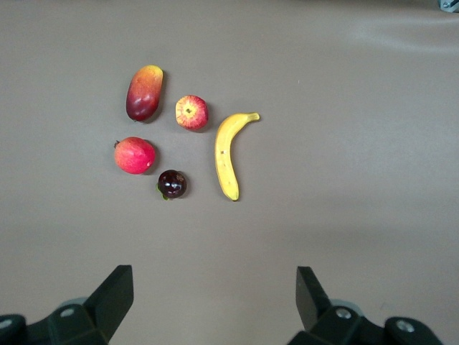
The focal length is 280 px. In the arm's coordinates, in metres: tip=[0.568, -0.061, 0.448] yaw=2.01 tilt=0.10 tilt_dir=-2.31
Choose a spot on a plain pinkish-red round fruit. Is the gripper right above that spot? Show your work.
Plain pinkish-red round fruit: at (134, 154)
Spot straight below the gripper: (235, 204)
Gap right in the image ≈ -0.200 m
Gap up in the image ≈ 0.112 m
Image right, in the arm's axes = (cos(yaw), sin(yaw)) = (cos(2.01), sin(2.01)) = (-0.425, 0.905)
Image up, in the arm's axes = (-sin(yaw), cos(yaw)) = (-0.905, -0.425)
Move = gap right × image right + gap up × image up = -0.200 × (-0.425, 0.905) + 0.112 × (-0.905, -0.425) = (-0.016, -0.229) m
Goal = tip + move = (0.568, -0.061) + (-0.016, -0.229) = (0.552, -0.290) m
Distance to move = √((-0.016)² + (-0.229)²) = 0.230 m
Lined up (within 0.02 m)? 0.230 ≥ 0.02, so no
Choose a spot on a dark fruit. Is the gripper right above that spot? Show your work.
Dark fruit: at (171, 185)
Spot straight below the gripper: (235, 204)
Gap right in the image ≈ -0.131 m
Gap up in the image ≈ 0.047 m
Image right, in the arm's axes = (cos(yaw), sin(yaw)) = (cos(2.01), sin(2.01)) = (-0.425, 0.905)
Image up, in the arm's axes = (-sin(yaw), cos(yaw)) = (-0.905, -0.425)
Move = gap right × image right + gap up × image up = -0.131 × (-0.425, 0.905) + 0.047 × (-0.905, -0.425) = (0.013, -0.139) m
Goal = tip + move = (0.568, -0.061) + (0.013, -0.139) = (0.581, -0.200) m
Distance to move = √(0.013² + (-0.139)²) = 0.140 m
Lined up (within 0.02 m)? 0.140 ≥ 0.02, so no
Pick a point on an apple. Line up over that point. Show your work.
Apple: at (191, 114)
Spot straight below the gripper: (235, 204)
Gap right in the image ≈ -0.082 m
Gap up in the image ≈ 0.187 m
Image right, in the arm's axes = (cos(yaw), sin(yaw)) = (cos(2.01), sin(2.01)) = (-0.425, 0.905)
Image up, in the arm's axes = (-sin(yaw), cos(yaw)) = (-0.905, -0.425)
Move = gap right × image right + gap up × image up = -0.082 × (-0.425, 0.905) + 0.187 × (-0.905, -0.425) = (-0.134, -0.154) m
Goal = tip + move = (0.568, -0.061) + (-0.134, -0.154) = (0.434, -0.215) m
Distance to move = √((-0.134)² + (-0.154)²) = 0.204 m
Lined up to begin with (within 0.02 m)? 0.204 ≥ 0.02, so no
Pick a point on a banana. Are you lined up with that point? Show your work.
Banana: at (234, 122)
Spot straight below the gripper: (235, 204)
Gap right in the image ≈ 0.002 m
Gap up in the image ≈ 0.175 m
Image right, in the arm's axes = (cos(yaw), sin(yaw)) = (cos(2.01), sin(2.01)) = (-0.425, 0.905)
Image up, in the arm's axes = (-sin(yaw), cos(yaw)) = (-0.905, -0.425)
Move = gap right × image right + gap up × image up = 0.002 × (-0.425, 0.905) + 0.175 × (-0.905, -0.425) = (-0.159, -0.073) m
Goal = tip + move = (0.568, -0.061) + (-0.159, -0.073) = (0.409, -0.134) m
Distance to move = √((-0.159)² + (-0.073)²) = 0.175 m
Lined up (within 0.02 m)? 0.175 ≥ 0.02, so no
